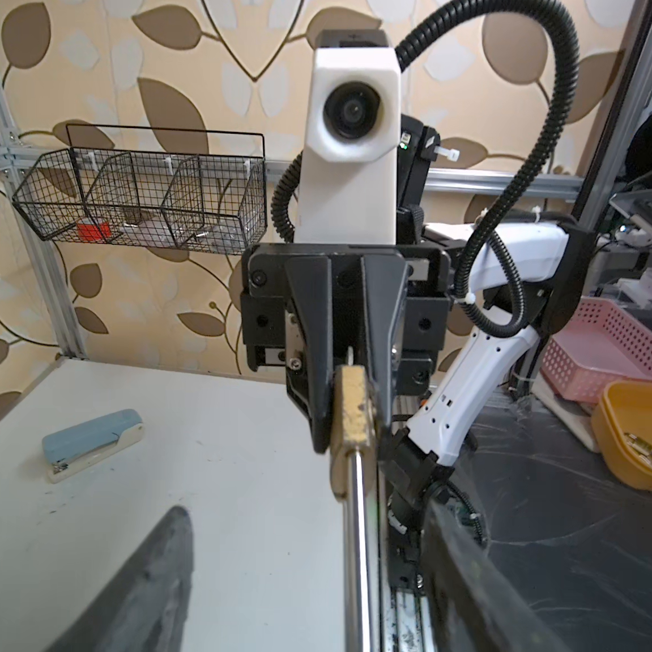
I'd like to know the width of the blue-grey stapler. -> about 2.7 in
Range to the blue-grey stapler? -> about 23.8 in
